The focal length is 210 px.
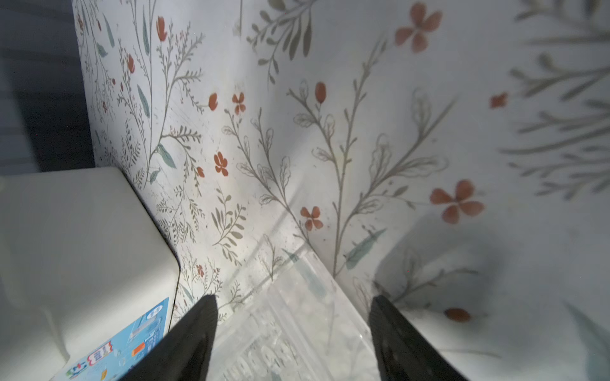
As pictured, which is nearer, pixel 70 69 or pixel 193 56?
pixel 193 56

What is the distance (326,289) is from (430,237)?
0.062 metres

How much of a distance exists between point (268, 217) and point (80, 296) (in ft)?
0.635

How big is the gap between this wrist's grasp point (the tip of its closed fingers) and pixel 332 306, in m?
0.036

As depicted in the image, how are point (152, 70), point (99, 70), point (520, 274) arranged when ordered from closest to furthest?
point (520, 274) → point (152, 70) → point (99, 70)

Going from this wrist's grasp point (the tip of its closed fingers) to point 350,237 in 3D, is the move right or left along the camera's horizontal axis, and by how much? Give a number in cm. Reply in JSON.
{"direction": "right", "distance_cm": 2.8}

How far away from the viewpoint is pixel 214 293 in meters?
0.215

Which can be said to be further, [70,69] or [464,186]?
[70,69]

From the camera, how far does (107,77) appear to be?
0.252 meters

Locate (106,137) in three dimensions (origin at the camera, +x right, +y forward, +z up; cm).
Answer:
(-27.6, 31.6, 6.6)

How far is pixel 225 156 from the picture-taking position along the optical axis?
14.8cm

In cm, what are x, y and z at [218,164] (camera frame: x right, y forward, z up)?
(-5.4, 15.5, 1.4)

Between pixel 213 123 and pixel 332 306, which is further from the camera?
pixel 213 123

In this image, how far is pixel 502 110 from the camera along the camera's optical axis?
0.200 ft

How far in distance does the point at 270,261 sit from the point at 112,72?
10.50 inches

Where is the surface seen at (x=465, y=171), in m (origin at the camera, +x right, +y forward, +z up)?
(0.056, 0.069, 0.004)

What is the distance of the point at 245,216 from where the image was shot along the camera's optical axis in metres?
0.151

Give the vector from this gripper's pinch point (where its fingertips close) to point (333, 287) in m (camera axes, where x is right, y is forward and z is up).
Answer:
(0.023, 0.021, -0.001)

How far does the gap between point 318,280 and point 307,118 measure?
82mm

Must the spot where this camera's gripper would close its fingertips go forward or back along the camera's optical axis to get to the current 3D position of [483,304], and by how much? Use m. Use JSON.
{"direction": "back", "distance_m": 0.019}

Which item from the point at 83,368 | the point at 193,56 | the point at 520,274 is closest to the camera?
the point at 520,274

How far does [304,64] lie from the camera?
0.312ft

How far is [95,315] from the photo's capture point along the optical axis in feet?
0.621

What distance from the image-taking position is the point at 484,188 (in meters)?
0.068

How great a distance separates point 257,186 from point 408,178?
0.281 ft

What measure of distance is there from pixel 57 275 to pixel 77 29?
287 millimetres

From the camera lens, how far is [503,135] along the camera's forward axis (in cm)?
6.2
